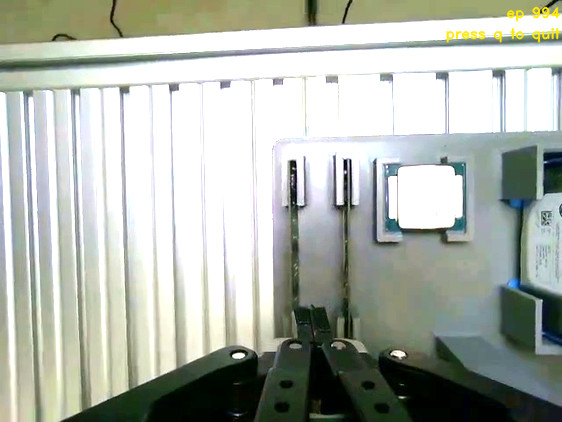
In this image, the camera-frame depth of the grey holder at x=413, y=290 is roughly 24.6 centimetres.
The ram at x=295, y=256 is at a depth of 24.6 centimetres.
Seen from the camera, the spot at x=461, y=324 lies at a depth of 24.4 centimetres.
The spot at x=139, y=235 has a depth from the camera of 27.0 centimetres.
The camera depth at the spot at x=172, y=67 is 26.5 centimetres.
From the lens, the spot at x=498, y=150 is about 23.8 centimetres away.
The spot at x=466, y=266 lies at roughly 24.2 centimetres from the camera.
